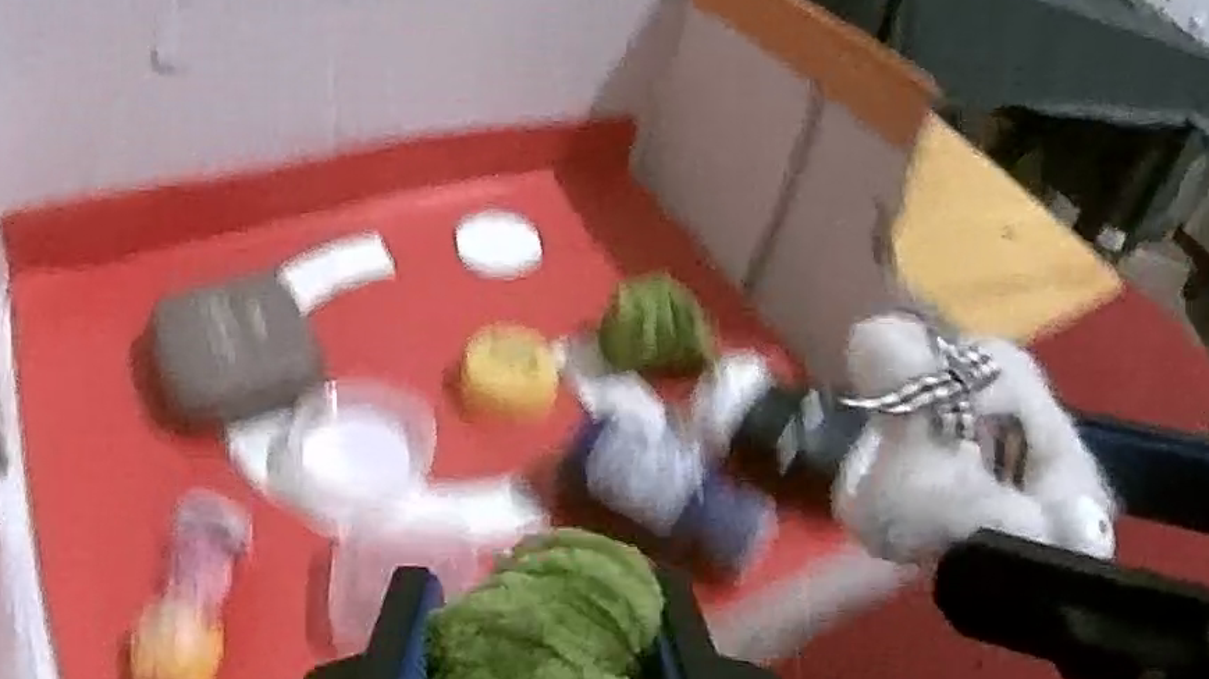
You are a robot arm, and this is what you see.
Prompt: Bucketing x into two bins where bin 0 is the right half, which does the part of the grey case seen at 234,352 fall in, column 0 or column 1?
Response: Column 1.

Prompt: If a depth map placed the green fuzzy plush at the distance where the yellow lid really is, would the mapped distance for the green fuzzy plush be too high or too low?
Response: Too high.

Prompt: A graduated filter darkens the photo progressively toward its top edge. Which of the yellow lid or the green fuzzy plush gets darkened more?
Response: The yellow lid.

